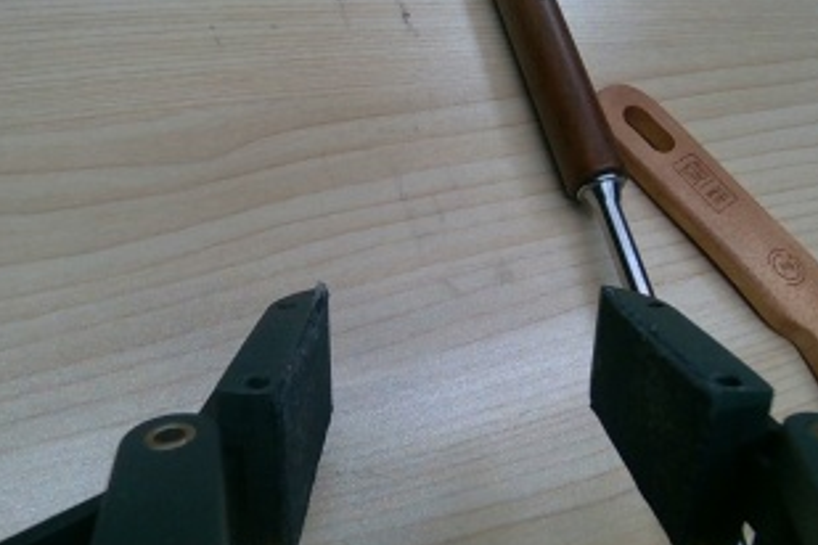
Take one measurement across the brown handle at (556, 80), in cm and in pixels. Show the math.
True size ≈ 1.7 cm
Opposite edges: (530, 90), (584, 70)
Size in pixels = √((584 − 530)² + (90 − 70)²) = 58 px
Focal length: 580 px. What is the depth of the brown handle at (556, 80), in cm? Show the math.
Distance = focal length × true size / size in pixels = 580 × 1.7 / 58 = 17.0 cm
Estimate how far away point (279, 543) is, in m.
0.075
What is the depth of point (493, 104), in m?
0.186
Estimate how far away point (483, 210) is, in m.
0.167
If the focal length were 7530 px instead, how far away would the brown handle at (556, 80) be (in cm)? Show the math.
Distance = focal length × true size / size in pixels = 7530 × 1.7 / 58 = 220.7 cm
